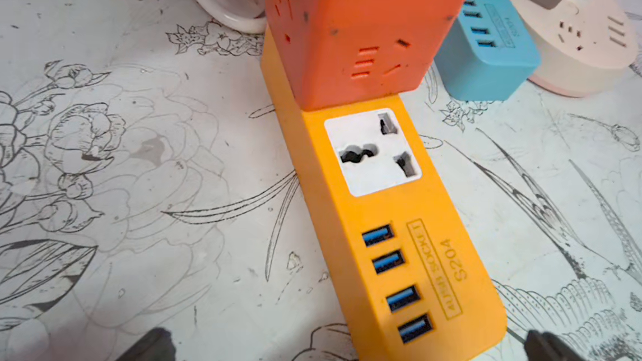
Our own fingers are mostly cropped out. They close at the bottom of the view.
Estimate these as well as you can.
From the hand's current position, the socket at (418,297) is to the right.
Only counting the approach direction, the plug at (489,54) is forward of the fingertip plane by 140 mm.
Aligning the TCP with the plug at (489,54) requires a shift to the right.
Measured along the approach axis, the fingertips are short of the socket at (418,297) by 33 mm.
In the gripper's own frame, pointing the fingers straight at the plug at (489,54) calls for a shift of 74 mm right and 33 mm up.
